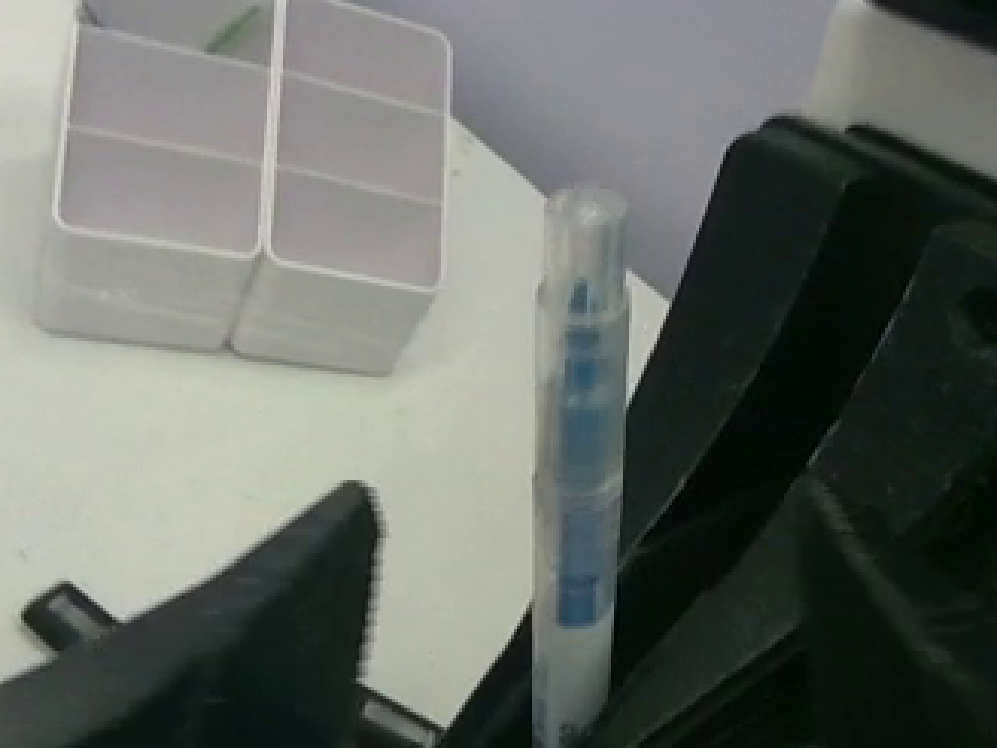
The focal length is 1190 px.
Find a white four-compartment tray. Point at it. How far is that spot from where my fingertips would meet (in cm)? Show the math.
Where the fingertips would meet: at (576, 564), depth ≈ 14.8 cm
White four-compartment tray: at (247, 199), depth ≈ 58.7 cm
Ahead = object depth - fingertip depth = 58.7 - 14.8 = 43.9 cm
Right of the fingertips ≈ -18.8 cm
Down from the fingertips ≈ -10.8 cm
Total distance = √(ahead² + right² + down²) = √(43.9² + (-18.8)² + (-10.8)²) = 49.0 cm
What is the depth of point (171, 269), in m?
0.57
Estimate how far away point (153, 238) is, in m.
0.58
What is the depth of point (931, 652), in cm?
9.1
